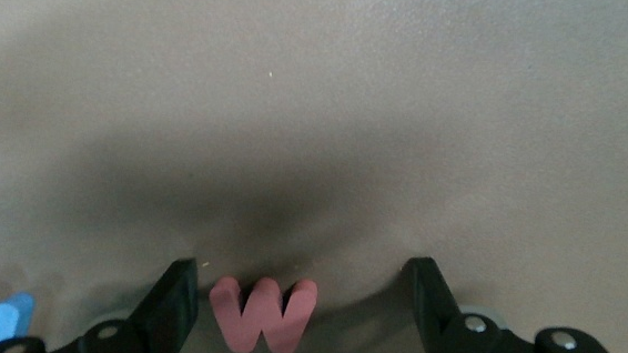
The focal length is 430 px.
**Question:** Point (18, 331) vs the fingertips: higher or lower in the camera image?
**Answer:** Point (18, 331) is lower in the camera image.

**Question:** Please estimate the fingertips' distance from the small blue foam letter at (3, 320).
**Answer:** 10.4 cm in a straight line.

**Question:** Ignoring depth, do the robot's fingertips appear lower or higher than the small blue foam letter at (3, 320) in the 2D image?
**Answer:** In the 2D image, the robot's fingertips appear higher than the small blue foam letter at (3, 320).

